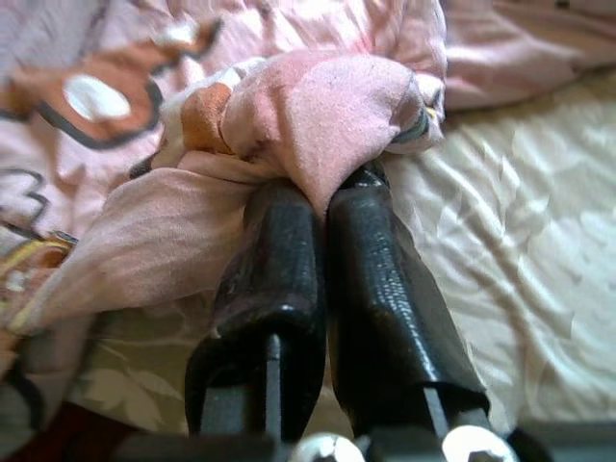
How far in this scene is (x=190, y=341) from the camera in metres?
0.277

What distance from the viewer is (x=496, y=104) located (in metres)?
0.329

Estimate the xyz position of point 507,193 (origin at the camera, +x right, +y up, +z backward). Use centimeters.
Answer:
(15.8, 2.6, -29.7)

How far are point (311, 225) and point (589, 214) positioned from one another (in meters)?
0.302

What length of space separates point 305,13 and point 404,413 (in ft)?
1.087

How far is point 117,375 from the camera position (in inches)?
11.26

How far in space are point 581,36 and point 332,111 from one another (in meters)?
0.354

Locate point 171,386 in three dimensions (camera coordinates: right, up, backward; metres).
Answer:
(-0.094, -0.113, -0.273)

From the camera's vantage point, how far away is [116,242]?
10.0 cm

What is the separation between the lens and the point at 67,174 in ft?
0.842

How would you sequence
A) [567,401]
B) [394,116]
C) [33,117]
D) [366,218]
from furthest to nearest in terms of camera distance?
[33,117] > [567,401] > [394,116] > [366,218]

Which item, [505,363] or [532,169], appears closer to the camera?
[505,363]

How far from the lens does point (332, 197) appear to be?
0.230 ft

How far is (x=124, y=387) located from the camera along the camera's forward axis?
287 millimetres

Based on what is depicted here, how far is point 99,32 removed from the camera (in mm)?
420

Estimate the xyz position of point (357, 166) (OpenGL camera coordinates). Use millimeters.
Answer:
(10, 12, -75)

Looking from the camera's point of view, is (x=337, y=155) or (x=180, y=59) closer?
(x=337, y=155)

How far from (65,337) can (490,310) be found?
11.51 inches

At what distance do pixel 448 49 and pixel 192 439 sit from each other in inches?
13.53

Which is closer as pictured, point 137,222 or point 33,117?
point 137,222

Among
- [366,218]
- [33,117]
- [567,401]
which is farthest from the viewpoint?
[33,117]

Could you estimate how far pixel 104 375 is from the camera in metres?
0.289

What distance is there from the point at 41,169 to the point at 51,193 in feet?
0.061
